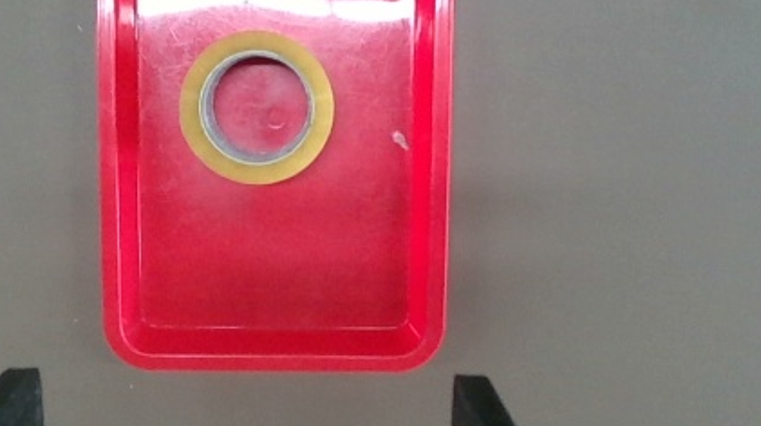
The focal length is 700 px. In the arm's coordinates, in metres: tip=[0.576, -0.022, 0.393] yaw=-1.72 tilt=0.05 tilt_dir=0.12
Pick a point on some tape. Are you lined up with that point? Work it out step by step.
Tape: pixel (248, 168)
Spot straight below the gripper: (288, 179)
Offset right in the picture ~ -0.028 m
Offset up in the picture ~ 0.014 m
Picture right, in the arm's axes = (cos(yaw), sin(yaw)) = (cos(-1.72), sin(-1.72)) = (-0.149, -0.989)
Picture up, in the arm's axes = (-sin(yaw), cos(yaw)) = (0.989, -0.149)
Move = offset right * picture right + offset up * picture up = -0.028 * (-0.149, -0.989) + 0.014 * (0.989, -0.149) = (0.018, 0.026) m
Goal = tip + move = (0.576, -0.022) + (0.018, 0.026) = (0.594, 0.004) m
Length of the move = sqrt(0.018**2 + 0.026**2) = 0.032 m
Lined up (within 0.02 m)? 0.032 >= 0.02, so no
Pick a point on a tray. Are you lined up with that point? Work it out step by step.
Tray: pixel (277, 65)
Spot straight below the gripper: (288, 179)
Offset right in the picture ~ -0.007 m
Offset up in the picture ~ 0.090 m
Picture right, in the arm's axes = (cos(yaw), sin(yaw)) = (cos(-1.72), sin(-1.72)) = (-0.149, -0.989)
Picture up, in the arm's axes = (-sin(yaw), cos(yaw)) = (0.989, -0.149)
Move = offset right * picture right + offset up * picture up = -0.007 * (-0.149, -0.989) + 0.090 * (0.989, -0.149) = (0.090, -0.006) m
Goal = tip + move = (0.576, -0.022) + (0.090, -0.006) = (0.666, -0.028) m
Length of the move = sqrt(0.090**2 + (-0.006)**2) = 0.090 m
Lined up (within 0.02 m)? 0.090 >= 0.02, so no
